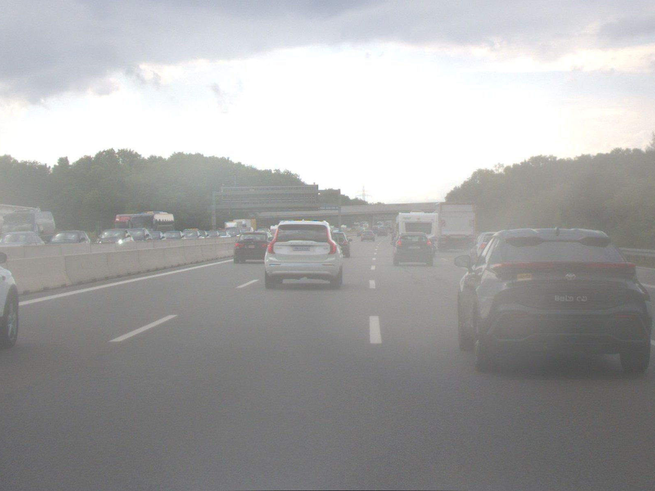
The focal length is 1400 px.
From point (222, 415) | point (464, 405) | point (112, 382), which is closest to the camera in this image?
point (222, 415)

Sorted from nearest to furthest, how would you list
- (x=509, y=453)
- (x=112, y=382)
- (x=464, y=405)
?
(x=509, y=453) → (x=464, y=405) → (x=112, y=382)

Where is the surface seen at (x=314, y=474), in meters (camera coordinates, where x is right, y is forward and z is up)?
(-0.08, 8.76, -1.42)

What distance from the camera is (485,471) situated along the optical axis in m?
9.12

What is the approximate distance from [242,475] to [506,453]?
1938 mm

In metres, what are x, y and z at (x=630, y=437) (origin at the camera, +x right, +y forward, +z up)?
(2.25, 10.41, -1.42)

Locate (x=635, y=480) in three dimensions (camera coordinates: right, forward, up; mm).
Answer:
(1922, 8743, -1456)

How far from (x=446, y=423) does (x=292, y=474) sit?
2.59 meters

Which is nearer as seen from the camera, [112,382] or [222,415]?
[222,415]

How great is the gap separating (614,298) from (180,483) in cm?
577

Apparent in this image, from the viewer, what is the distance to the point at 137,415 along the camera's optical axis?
1149 cm

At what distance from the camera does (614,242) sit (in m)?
13.0

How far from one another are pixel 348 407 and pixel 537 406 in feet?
5.92

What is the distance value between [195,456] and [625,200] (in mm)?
5306

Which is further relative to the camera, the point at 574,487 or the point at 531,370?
the point at 531,370

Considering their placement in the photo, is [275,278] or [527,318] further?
[275,278]

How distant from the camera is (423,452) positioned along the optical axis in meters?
9.76

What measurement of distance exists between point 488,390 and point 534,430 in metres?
2.41

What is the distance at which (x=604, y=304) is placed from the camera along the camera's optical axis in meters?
13.0

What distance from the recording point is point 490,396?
12912 mm

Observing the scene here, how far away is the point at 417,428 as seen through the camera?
35.9 ft

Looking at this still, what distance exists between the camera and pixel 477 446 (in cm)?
1015

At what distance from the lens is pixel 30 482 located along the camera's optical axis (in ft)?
27.8
